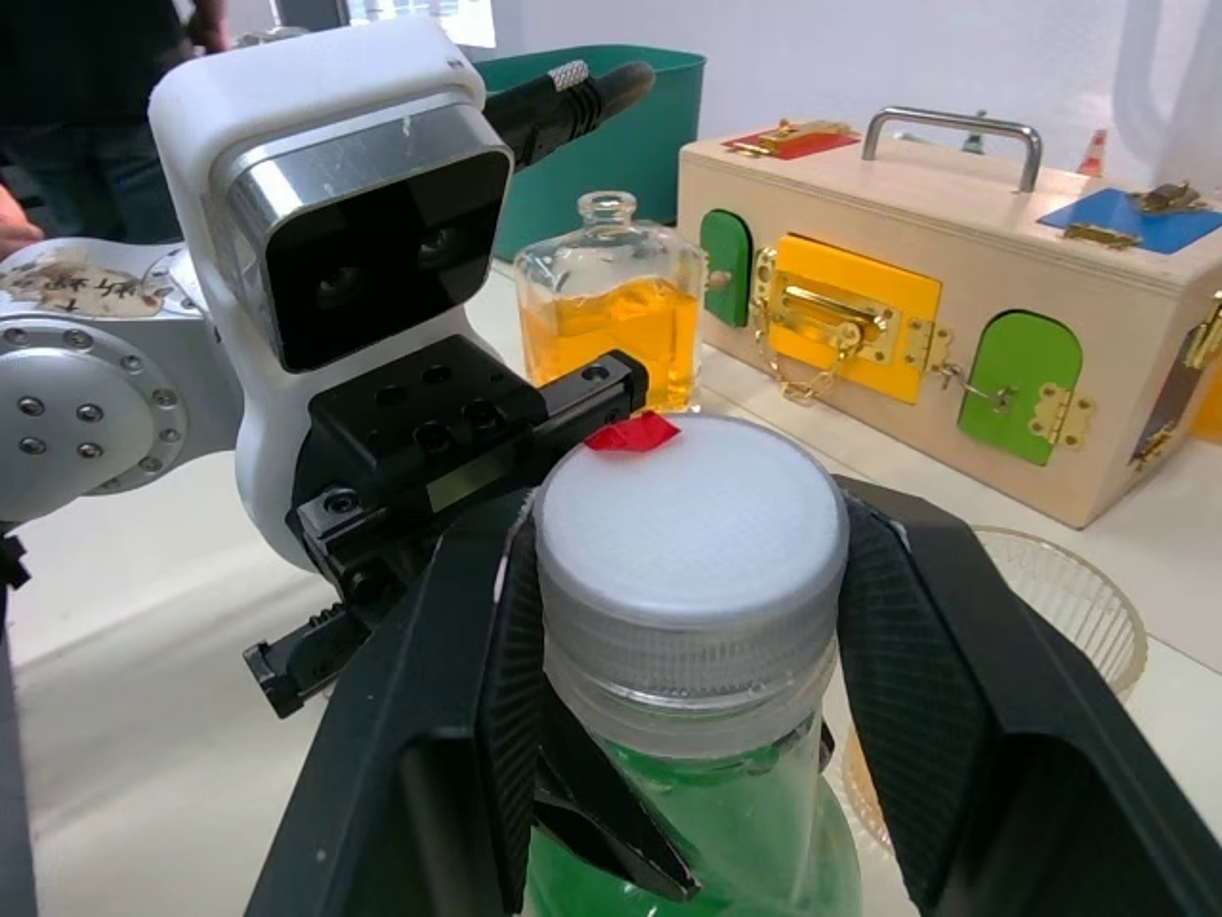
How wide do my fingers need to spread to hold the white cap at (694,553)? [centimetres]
Close to 3.3 cm.
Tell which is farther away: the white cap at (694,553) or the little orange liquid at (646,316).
The little orange liquid is further.
